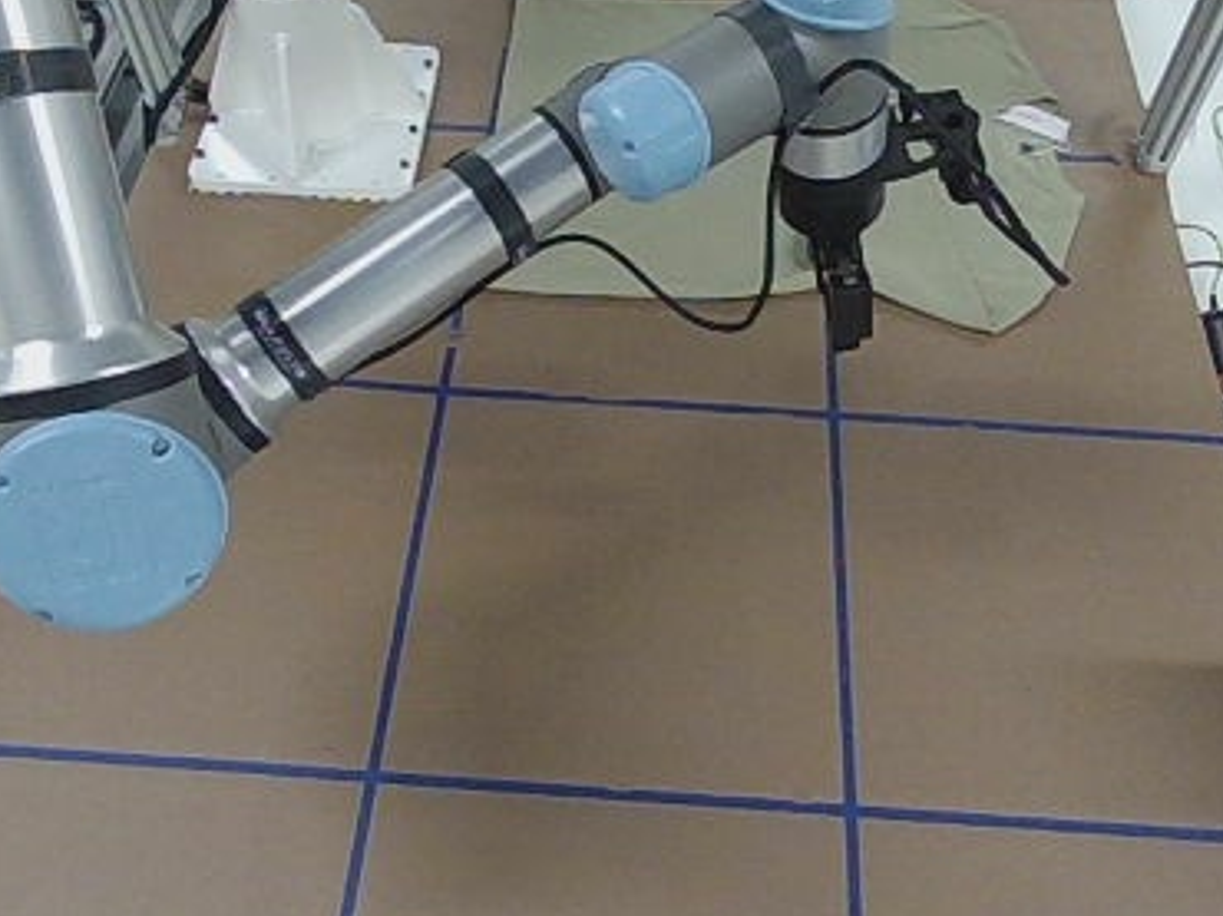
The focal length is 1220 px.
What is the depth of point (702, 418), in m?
1.230
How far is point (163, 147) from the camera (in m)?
1.450
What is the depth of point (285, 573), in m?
1.128
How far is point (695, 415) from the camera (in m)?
1.232
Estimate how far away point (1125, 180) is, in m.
1.428
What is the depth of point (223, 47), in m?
1.406
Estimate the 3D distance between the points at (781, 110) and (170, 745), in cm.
73.0
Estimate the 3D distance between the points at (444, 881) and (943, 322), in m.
0.758
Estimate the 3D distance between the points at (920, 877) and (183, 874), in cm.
58.9
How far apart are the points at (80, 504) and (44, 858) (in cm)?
53.5
